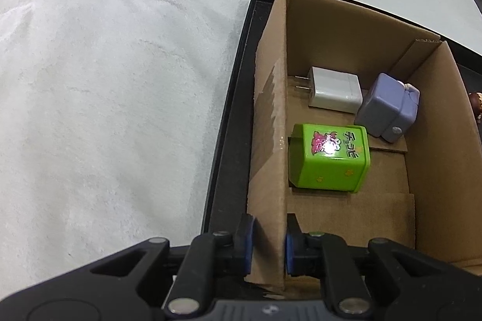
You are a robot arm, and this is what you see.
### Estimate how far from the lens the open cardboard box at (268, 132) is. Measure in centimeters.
14.5 cm, roughly.

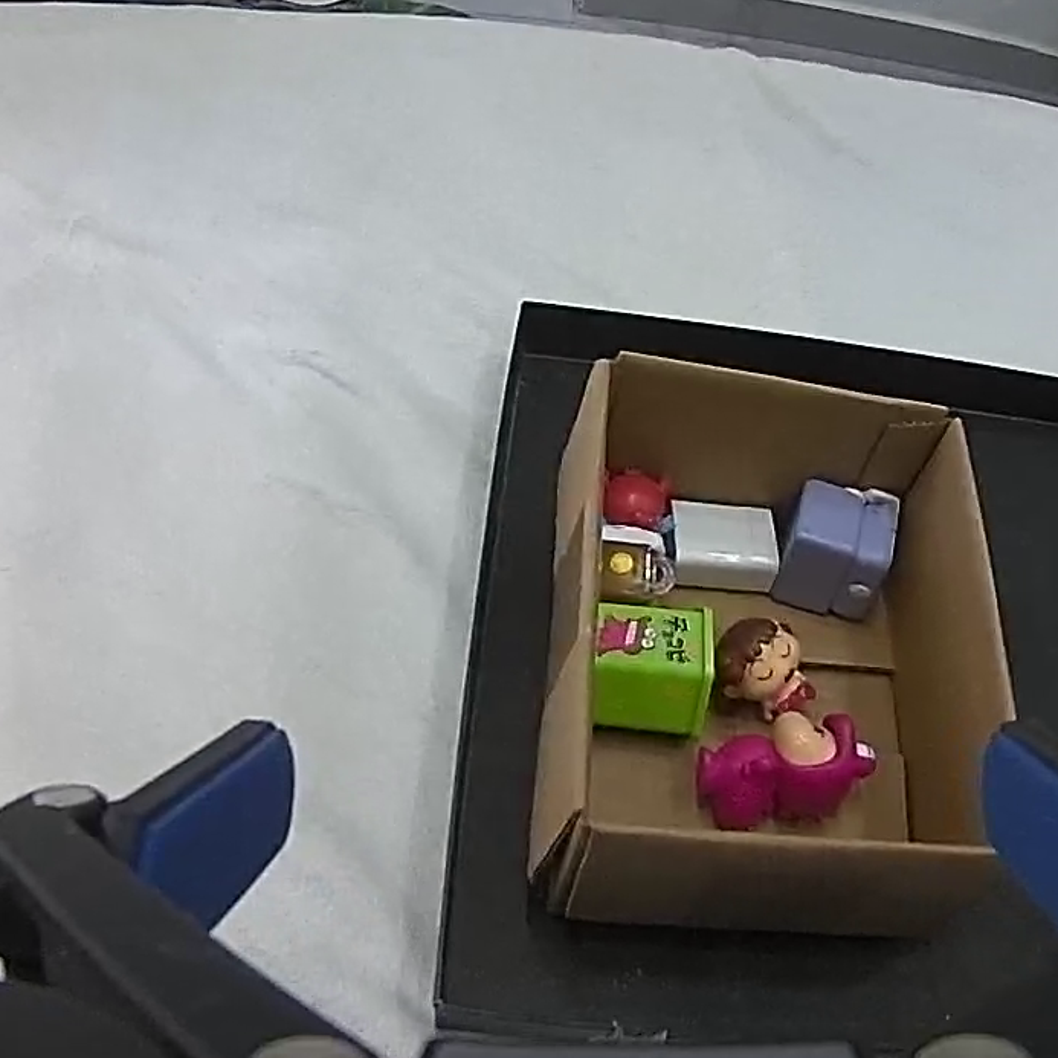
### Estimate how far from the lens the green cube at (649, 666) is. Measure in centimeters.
37.2 cm, roughly.

